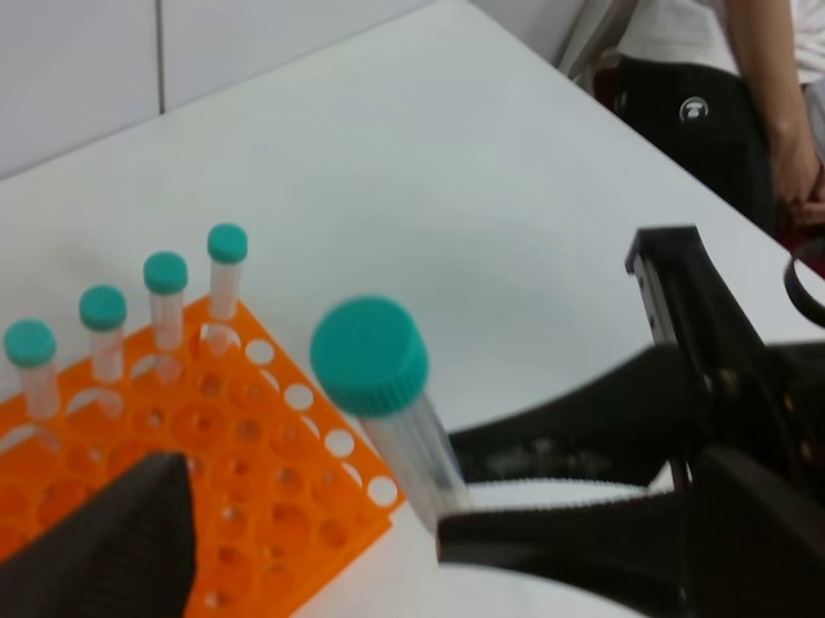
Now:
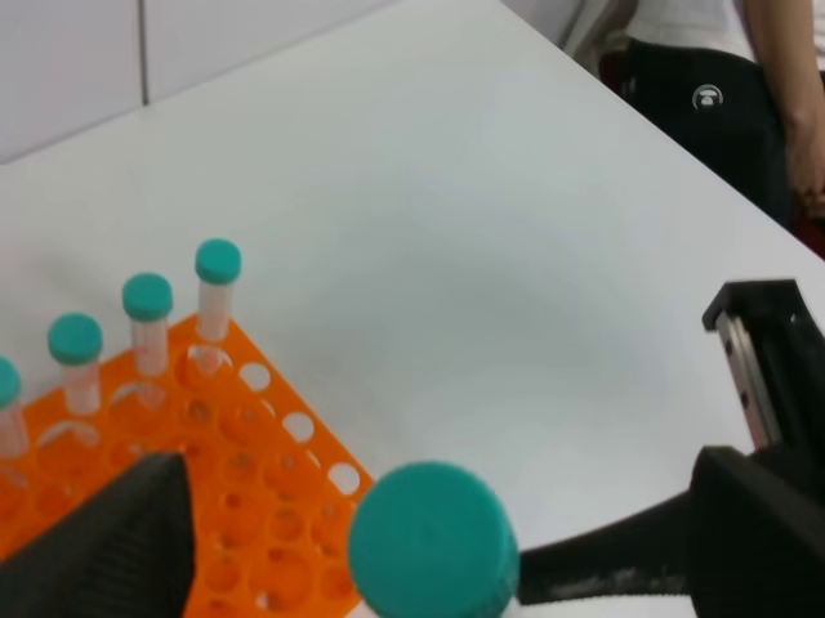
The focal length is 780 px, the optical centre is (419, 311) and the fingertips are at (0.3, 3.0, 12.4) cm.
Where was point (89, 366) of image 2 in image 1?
[114, 335]
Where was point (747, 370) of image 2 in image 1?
[653, 298]
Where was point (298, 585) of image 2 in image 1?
[299, 537]
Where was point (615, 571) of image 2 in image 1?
[534, 440]
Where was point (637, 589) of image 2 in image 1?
[559, 468]
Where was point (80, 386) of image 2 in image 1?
[106, 355]
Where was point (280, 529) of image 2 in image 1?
[282, 487]
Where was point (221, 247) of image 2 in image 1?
[230, 230]
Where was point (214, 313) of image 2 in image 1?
[224, 294]
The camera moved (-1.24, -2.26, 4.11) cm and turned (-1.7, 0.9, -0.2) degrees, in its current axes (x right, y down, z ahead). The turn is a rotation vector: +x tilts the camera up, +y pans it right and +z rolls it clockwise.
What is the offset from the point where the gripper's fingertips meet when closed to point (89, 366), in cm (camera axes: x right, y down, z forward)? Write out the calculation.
Match in image 1: (114, 335)
Lens distortion: small
Without the rotation = (114, 335) rotated by (1.7, -0.9, 0.2) degrees = (100, 311)
Disparity in y = 311 - 366 = -55 px
Pixels from centre = 311 - 311 = 0 px
Depth = (focal length × move down - pixels from centre × move ahead) / disparity = (780 × (-2.26) - 0 × 4.11) / (-55) = (-1762.8 - 0) / (-55) = -1762.8 / (-55) = 32.1 cm
Right of the camera = (x - centre x) × depth / focal length = (89 - 419) × 32.1 / 780 = -13.6 cm
Down from the camera = (y - centre y) × depth / focal length = (366 - 311) × 32.1 / 780 = 2.3 cm
From the fingertips = (right, down, depth) - fingertips = (-13.6, 2.3, 32.1) - (0.3, 3.0, 12.4) = (-13.9, -0.7, 19.7) cm
Is that point where the fingertips would close? no
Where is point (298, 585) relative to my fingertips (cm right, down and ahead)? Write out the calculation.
Match in image 1: (299, 537)
Lens distortion: small
Without the rotation = (299, 537) rotated by (1.7, -0.9, 0.2) degrees = (287, 512)
Disparity in y = 512 - 585 = -73 px
Pixels from centre = 512 - 311 = 201 px
Depth = (focal length × move down - pixels from centre × move ahead) / disparity = (780 × (-2.26) - 201 × 4.11) / (-73) = (-1762.8 - 826.11) / (-73) = -2588.91 / (-73) = 35.5 cm
Right of the camera ≈ -5.5 cm
Down from the camera ≈ 12.3 cm
From the fingertips = (right, down, depth) - fingertips = (-5.5, 12.3, 35.5) - (0.3, 3.0, 12.4) = (-5.8, 9.3, 23.1) cm
Is that point where the fingertips would close? no
